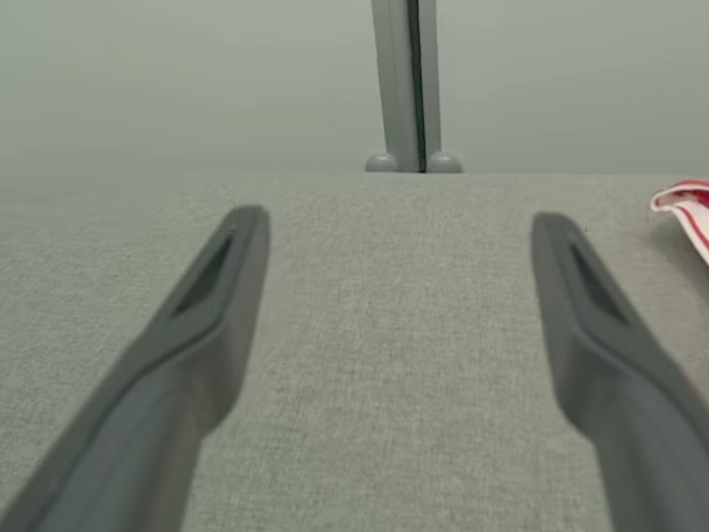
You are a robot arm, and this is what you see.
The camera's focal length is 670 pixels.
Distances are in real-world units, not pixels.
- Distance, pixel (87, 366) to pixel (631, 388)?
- Around 27.6cm
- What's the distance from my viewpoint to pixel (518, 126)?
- Around 69.3cm
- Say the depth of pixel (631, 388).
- Around 7.5cm
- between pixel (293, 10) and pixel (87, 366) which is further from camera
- Pixel (293, 10)
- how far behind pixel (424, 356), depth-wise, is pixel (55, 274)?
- Around 8.9cm
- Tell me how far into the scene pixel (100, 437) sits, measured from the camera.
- Around 7.2cm
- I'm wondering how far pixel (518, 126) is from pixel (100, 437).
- Around 67.4cm
